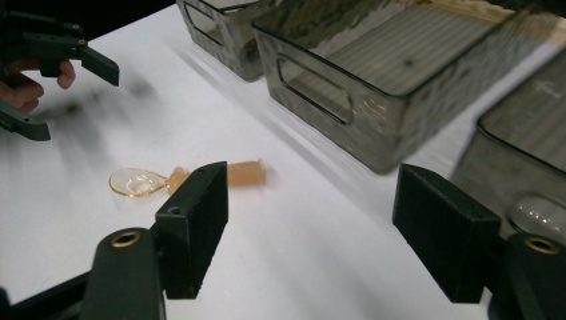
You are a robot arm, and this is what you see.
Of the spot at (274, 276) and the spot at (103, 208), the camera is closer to the spot at (274, 276).
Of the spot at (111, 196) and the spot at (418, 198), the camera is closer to the spot at (418, 198).
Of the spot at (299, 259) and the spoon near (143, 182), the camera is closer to the spot at (299, 259).
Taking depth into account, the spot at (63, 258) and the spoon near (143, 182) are 8 cm apart.
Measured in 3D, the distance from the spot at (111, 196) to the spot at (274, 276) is 16 cm.
